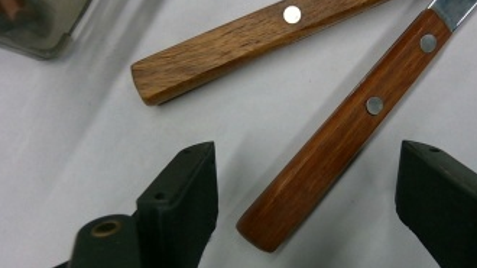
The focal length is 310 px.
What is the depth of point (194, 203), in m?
0.077
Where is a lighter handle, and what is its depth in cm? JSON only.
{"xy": [266, 32], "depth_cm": 10.9}
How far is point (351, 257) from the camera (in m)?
0.112
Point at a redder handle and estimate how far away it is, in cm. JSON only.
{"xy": [346, 131], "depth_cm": 10.7}
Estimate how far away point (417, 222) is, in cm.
8.3
